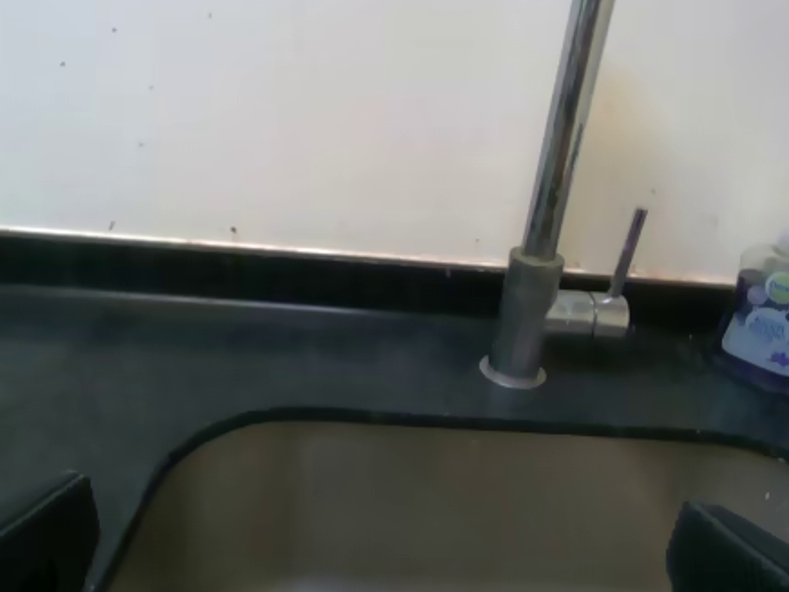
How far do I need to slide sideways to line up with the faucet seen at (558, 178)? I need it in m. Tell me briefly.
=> Approximately 0.102 m to the right.
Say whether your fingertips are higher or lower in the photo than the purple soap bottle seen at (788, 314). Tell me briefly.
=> In the photo, the fingertips appear lower than the purple soap bottle seen at (788, 314).
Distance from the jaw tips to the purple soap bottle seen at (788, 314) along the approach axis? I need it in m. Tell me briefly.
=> Roughly 0.311 m ahead of the tips.
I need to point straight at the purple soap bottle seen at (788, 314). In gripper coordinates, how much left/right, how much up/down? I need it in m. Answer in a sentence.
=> Shift 0.289 m to the right and 0.129 m down.
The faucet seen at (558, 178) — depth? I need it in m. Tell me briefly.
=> About 0.363 m from the camera.
